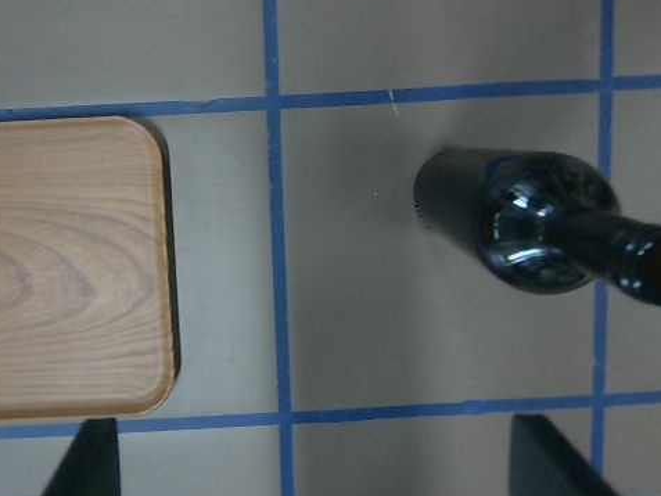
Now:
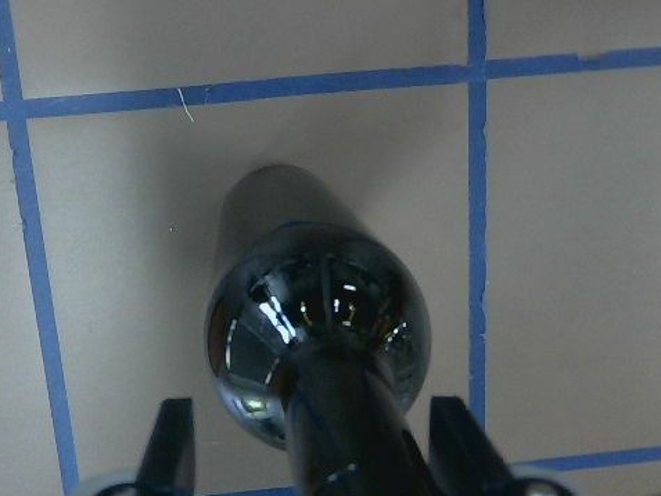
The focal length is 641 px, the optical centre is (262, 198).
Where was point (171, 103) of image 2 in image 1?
[383, 101]
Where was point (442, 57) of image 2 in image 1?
[581, 74]
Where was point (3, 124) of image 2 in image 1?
[264, 112]
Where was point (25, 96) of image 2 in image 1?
[281, 93]
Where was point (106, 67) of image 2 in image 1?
[339, 74]
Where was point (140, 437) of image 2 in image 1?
[340, 355]
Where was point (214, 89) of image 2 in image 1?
[415, 92]
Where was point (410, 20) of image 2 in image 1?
[559, 46]
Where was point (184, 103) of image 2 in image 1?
[393, 101]
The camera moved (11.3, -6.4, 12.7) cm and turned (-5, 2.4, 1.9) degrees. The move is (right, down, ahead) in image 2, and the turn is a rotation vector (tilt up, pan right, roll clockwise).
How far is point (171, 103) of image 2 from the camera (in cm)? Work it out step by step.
Match in image 1: (383, 101)
Lens distortion: small
Without the rotation = (383, 101) rotated by (5, -2.4, -1.9) degrees = (353, 40)
Disparity in x = 353 - 171 = 182 px
Pixels from centre = 353 - 262 = 91 px
Depth = (focal length × move right - pixels from centre × move ahead) / disparity = (641 × 11.3 - 91 × 12.7) / 182 = (7243.3 - 1155.7) / 182 = 6087.6 / 182 = 33.4 cm
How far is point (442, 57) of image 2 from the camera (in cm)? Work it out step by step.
Match in image 1: (581, 74)
Lens distortion: small
Without the rotation = (581, 74) rotated by (5, -2.4, -1.9) degrees = (549, 8)
Disparity in x = 549 - 442 = 107 px
Pixels from centre = 549 - 262 = 287 px
Depth = (focal length × move right - pixels from centre × move ahead) / disparity = (641 × 11.3 - 287 × 12.7) / 107 = (7243.3 - 3644.9) / 107 = 3598.4 / 107 = 33.6 cm
